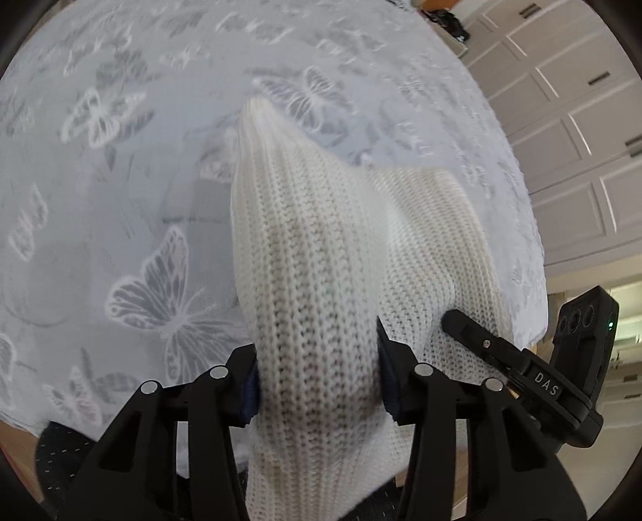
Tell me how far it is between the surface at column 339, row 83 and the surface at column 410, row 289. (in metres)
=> 0.320 m
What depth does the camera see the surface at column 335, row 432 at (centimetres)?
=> 7.6 cm
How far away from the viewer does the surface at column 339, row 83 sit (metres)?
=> 0.296 m
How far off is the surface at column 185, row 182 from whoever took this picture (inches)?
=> 7.4 in
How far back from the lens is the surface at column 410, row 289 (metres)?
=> 0.144 m
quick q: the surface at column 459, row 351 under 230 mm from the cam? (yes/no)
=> Yes
